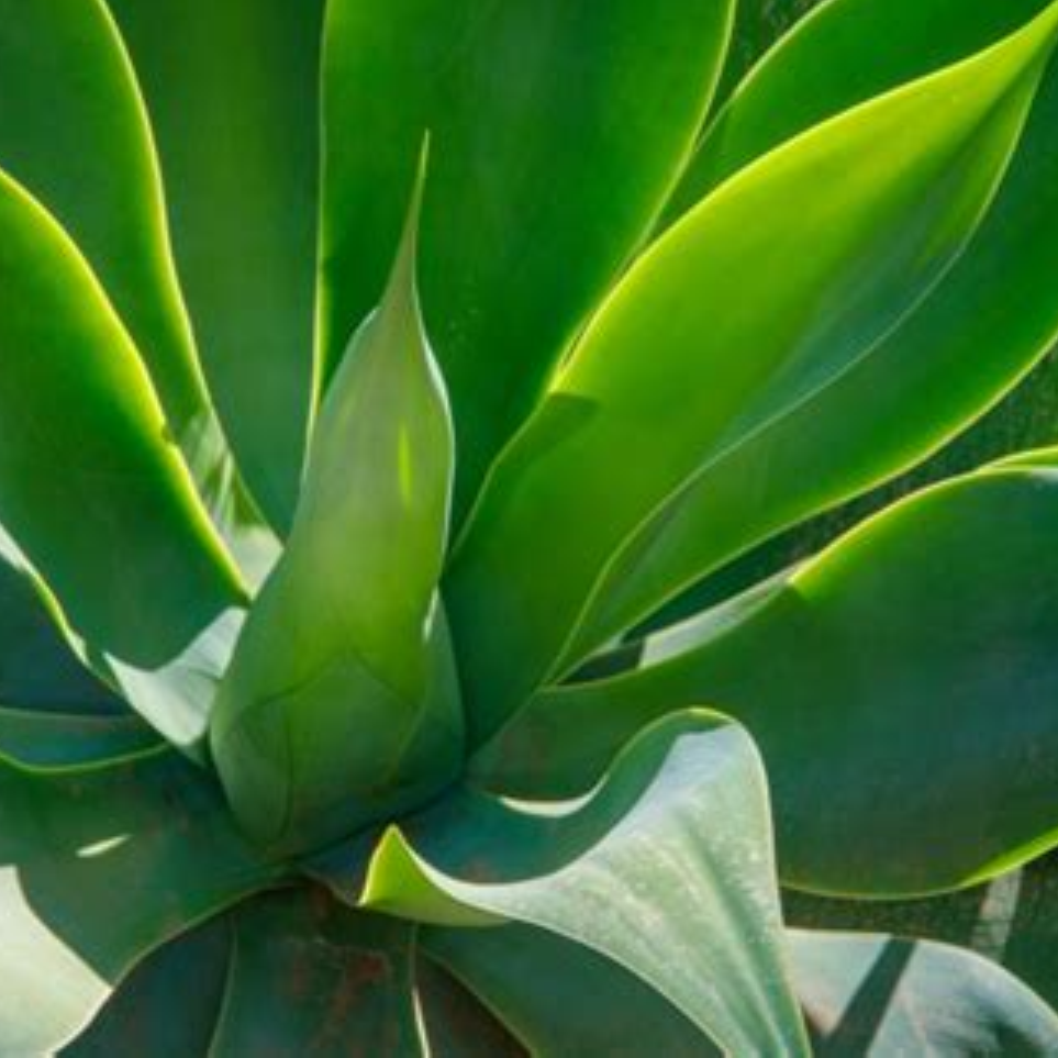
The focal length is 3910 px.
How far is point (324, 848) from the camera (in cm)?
174.2
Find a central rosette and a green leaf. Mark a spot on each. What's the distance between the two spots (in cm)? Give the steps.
Central rosette: at (351, 608), depth ≈ 162.0 cm
Green leaf: at (746, 360), depth ≈ 172.6 cm
Difference across the image ≈ 20.3 cm
Depth difference = 172.6 - 162.0 = 10.6 cm
Straight-line distance = sqrt(difference across the image^2 + depth difference^2) = sqrt(20.3^2 + 10.6^2) = 22.9 cm
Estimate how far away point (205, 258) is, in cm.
187.8
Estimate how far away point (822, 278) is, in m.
1.697
